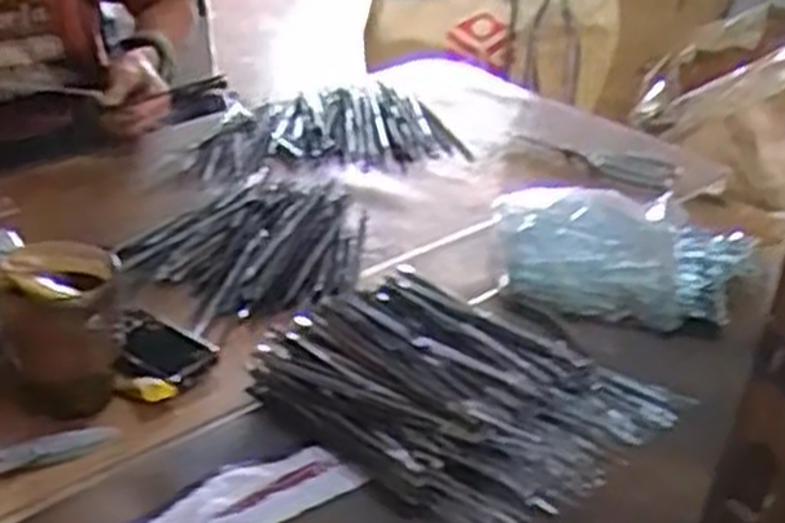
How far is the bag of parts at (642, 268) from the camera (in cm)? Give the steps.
Edges: (496, 224), (753, 272)
True size: about 22.7 cm
Size in pixels = sqrt((753 - 496)^2 + (272 - 224)^2) = 261 px
Focal length: about 1040 px
Distance from the camera = focal length * true size / size in pixels = 1040 * 22.7 / 261 = 90.5 cm
